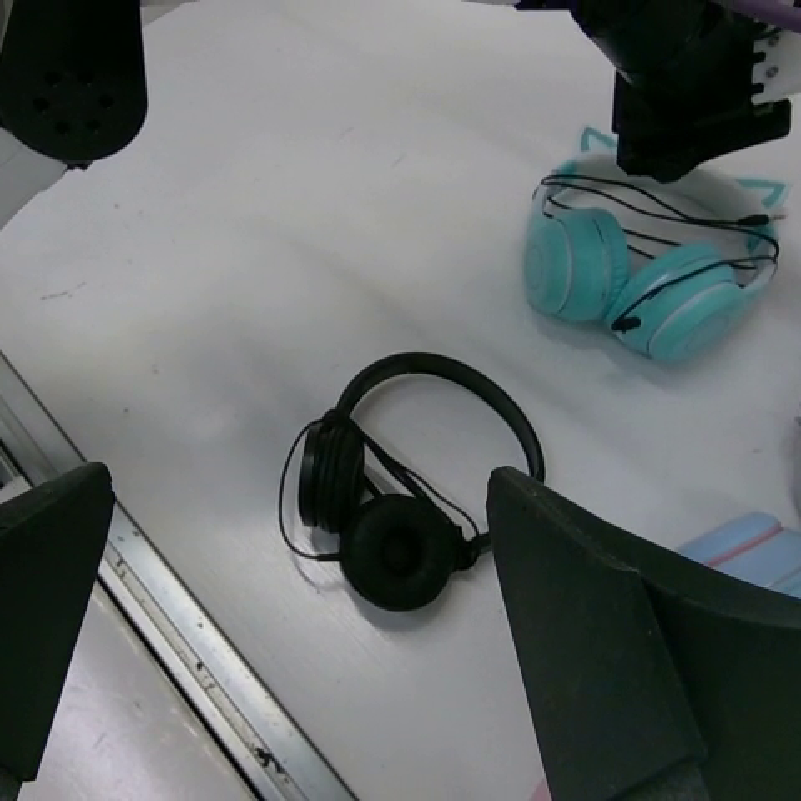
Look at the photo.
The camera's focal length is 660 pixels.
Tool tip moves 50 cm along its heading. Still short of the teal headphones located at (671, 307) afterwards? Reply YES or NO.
NO
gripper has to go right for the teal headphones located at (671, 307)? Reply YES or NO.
YES
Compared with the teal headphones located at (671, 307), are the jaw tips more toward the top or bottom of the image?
The jaw tips are nearer the bottom of the image than the teal headphones located at (671, 307).
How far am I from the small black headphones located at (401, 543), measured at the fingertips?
Around 25.5 cm to the small black headphones located at (401, 543).
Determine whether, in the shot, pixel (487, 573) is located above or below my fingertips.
In the shot, pixel (487, 573) is below the fingertips.
